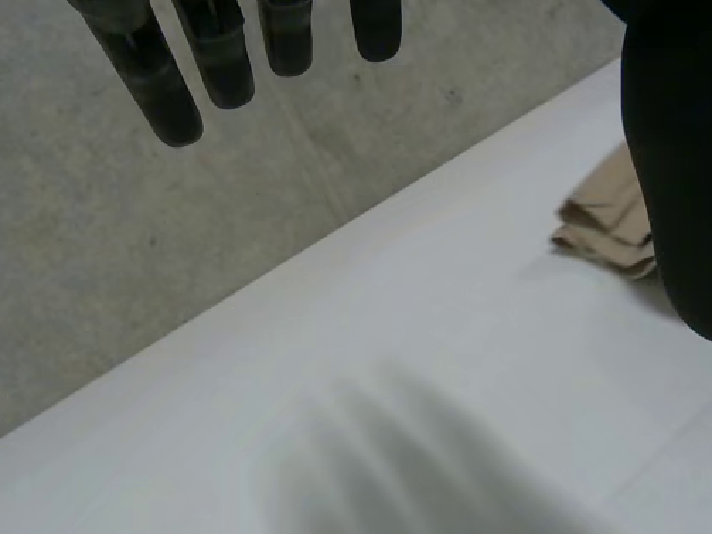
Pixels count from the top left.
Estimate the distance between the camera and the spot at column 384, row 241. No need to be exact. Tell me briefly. 22 inches.
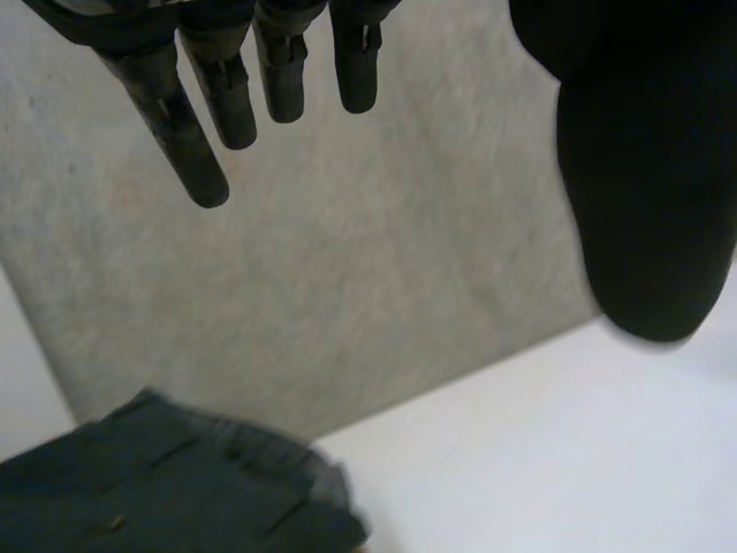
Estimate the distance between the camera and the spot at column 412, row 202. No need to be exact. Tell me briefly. 26 inches.
